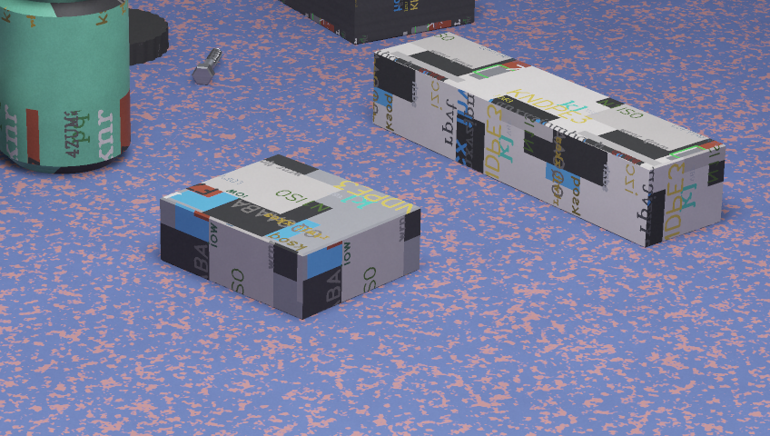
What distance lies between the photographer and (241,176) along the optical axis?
1.187 m

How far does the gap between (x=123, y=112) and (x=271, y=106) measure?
10.2cm

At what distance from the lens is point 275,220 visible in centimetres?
114.5

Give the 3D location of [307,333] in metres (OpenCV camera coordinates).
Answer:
(-0.031, 0.046, 1.114)

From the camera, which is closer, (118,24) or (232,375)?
(232,375)

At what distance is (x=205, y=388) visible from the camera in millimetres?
1069

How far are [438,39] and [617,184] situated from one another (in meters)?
0.162

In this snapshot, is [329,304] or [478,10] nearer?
[329,304]

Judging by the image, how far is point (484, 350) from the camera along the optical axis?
1.104 m

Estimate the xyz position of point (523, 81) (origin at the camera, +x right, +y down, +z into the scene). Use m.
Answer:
(0.063, -0.062, 1.277)

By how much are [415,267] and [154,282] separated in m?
0.108

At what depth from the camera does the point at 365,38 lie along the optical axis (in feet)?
4.685

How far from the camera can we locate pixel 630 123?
123.0 cm

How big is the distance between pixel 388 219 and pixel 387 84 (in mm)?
172

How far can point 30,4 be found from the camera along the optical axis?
123.0 centimetres

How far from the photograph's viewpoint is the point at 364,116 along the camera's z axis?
133.5 cm

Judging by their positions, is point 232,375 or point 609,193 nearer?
point 232,375

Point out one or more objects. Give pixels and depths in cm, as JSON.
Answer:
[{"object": "box", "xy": [290, 235], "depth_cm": 113.1}]
